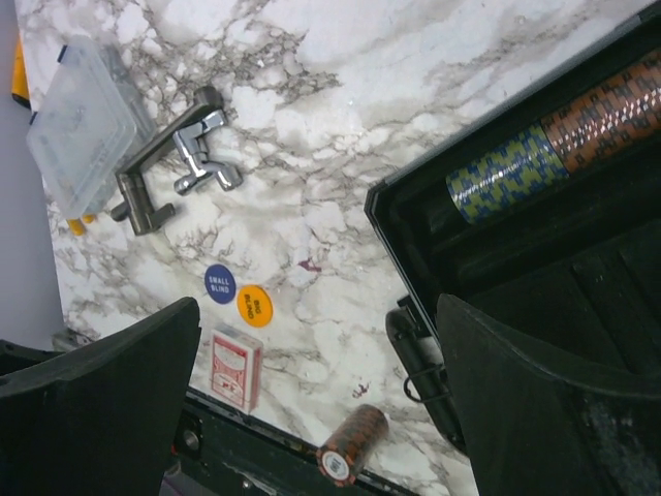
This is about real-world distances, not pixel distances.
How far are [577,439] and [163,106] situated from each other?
0.502 m

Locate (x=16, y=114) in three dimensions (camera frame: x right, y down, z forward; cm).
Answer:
(-50.9, -21.9, 64.1)

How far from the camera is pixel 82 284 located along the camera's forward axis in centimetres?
64.8

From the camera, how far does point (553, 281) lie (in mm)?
284

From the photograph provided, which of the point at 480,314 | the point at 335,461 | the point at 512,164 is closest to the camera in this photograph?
the point at 480,314

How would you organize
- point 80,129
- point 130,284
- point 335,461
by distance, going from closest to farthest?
point 335,461 < point 80,129 < point 130,284

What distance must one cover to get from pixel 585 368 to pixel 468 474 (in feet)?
1.121

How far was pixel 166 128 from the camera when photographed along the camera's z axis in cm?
42.9

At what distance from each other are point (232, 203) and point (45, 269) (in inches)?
19.09

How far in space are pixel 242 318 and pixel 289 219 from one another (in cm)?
14.2

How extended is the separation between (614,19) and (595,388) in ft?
0.909

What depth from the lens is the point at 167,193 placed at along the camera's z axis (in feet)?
1.605

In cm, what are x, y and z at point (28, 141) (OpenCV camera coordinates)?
(-42.0, -15.1, 55.0)

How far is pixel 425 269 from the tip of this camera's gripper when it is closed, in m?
0.165

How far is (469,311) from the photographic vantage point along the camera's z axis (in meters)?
0.119

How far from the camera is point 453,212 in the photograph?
0.305m

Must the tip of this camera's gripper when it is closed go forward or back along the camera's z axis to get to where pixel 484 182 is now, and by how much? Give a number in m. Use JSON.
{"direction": "forward", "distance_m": 0.108}

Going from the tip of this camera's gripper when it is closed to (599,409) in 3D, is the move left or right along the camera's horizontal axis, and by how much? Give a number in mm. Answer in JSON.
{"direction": "right", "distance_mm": 44}

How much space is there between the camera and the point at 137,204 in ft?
1.612

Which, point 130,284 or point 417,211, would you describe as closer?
point 417,211

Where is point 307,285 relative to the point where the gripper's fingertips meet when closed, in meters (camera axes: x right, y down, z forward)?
(-0.021, 0.015, 0.259)

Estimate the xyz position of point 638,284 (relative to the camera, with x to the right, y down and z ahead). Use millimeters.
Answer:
(194, 21, 255)

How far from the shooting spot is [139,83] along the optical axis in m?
0.475

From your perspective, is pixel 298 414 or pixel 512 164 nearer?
pixel 512 164

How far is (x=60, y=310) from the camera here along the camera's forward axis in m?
0.736

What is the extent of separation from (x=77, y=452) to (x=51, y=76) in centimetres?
66.9

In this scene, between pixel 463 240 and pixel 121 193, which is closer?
pixel 463 240
